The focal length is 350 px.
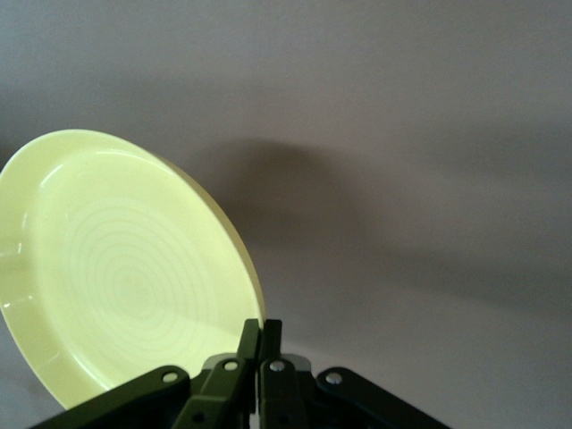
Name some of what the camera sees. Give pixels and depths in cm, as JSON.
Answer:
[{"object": "plate", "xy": [117, 268], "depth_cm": 20.1}]

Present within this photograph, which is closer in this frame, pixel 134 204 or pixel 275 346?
pixel 275 346

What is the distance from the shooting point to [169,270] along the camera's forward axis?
0.612 feet

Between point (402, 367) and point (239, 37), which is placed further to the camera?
point (402, 367)

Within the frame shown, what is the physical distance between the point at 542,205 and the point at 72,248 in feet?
0.975

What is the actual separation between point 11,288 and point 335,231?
0.729 ft

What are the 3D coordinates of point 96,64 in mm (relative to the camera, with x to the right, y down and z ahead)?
(-157, -124, 282)

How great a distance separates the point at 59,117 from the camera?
1.034ft

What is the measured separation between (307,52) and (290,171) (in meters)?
0.084

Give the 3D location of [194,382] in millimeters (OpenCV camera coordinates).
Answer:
(-32, 56, 116)

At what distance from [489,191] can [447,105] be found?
0.212 ft

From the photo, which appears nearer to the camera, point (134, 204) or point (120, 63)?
point (134, 204)

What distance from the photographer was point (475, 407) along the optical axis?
30.4cm

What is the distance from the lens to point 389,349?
0.307m

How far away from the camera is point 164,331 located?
20.3 cm

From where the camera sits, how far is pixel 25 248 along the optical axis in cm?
21.3

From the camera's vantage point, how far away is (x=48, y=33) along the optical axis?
0.284 metres

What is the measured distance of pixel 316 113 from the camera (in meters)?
0.243
